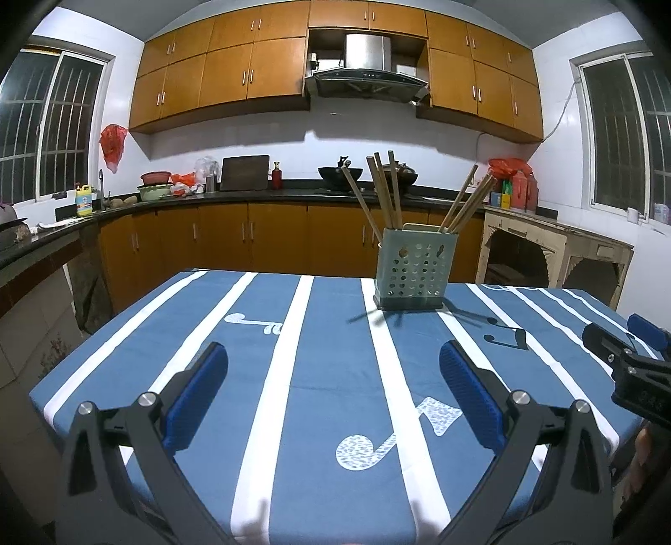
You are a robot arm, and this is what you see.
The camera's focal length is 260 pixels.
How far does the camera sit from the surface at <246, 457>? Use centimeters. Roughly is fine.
17 cm.
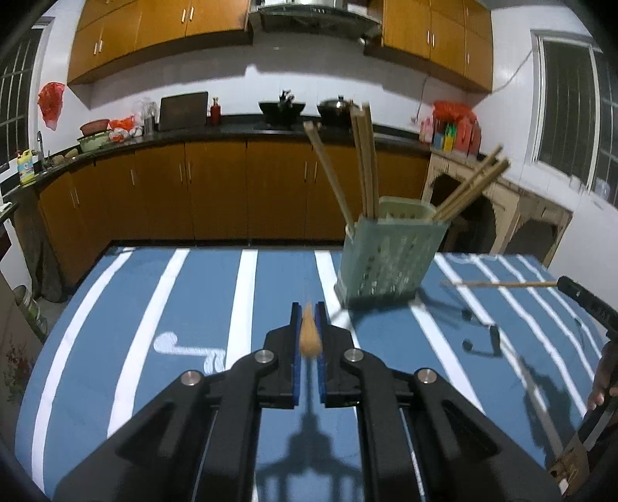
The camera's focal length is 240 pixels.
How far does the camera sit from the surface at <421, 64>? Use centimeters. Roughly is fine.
128 cm.
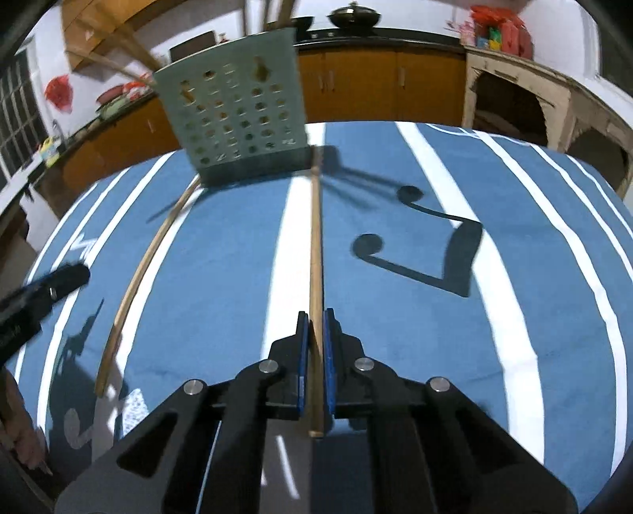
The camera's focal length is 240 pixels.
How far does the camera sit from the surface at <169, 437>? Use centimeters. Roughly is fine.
5 cm.
